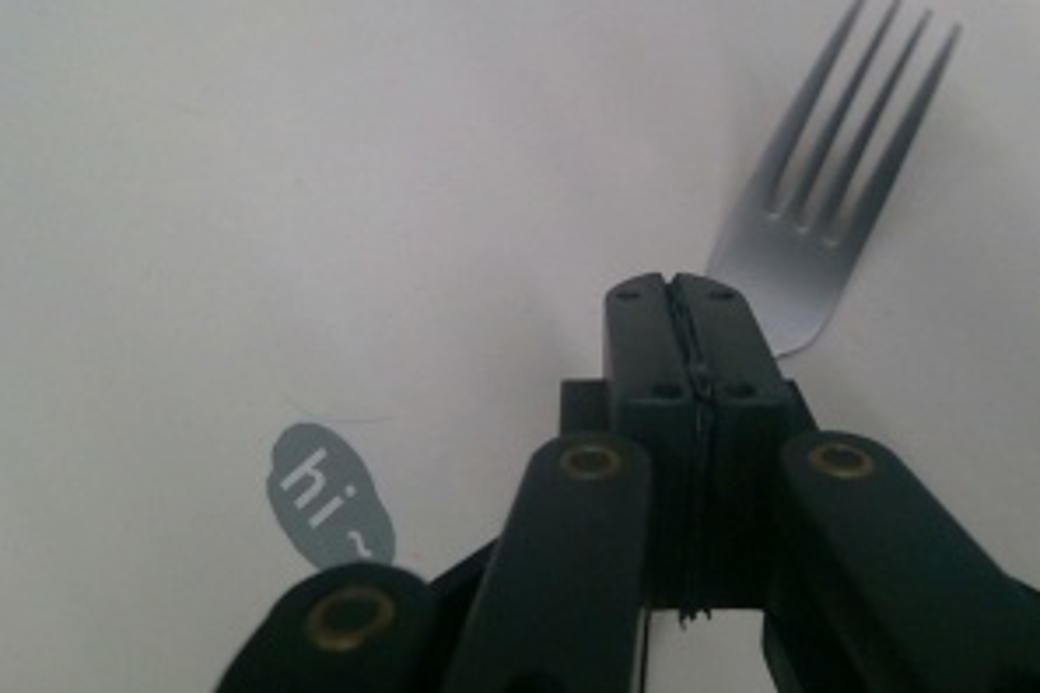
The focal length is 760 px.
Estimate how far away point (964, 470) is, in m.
0.14
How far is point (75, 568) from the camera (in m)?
0.14
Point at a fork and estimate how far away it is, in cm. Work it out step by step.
Pixel: (789, 246)
Opposite edges: (773, 144), (883, 198)
Apparent size = sqrt((883 - 773)**2 + (198 - 144)**2) = 123 px
True size ~ 2.3 cm
Distance from the camera = focal length * true size / apparent size = 760 * 2.3 / 123 = 14.2 cm
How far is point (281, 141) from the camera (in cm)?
15.2
